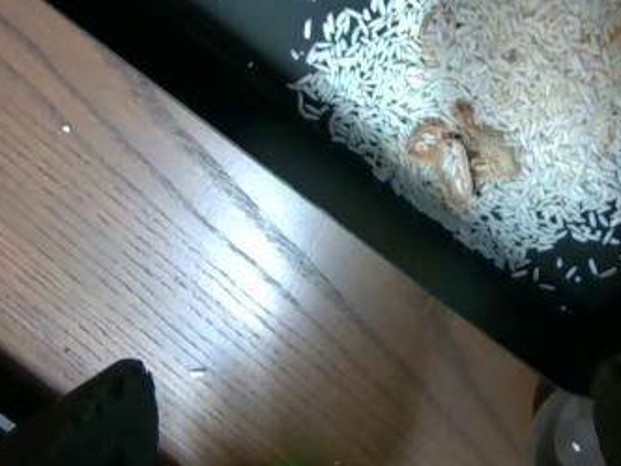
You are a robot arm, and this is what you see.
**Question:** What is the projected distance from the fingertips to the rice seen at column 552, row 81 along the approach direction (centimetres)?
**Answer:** 13.3 centimeters

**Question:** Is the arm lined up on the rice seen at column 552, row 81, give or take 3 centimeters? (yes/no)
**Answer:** no

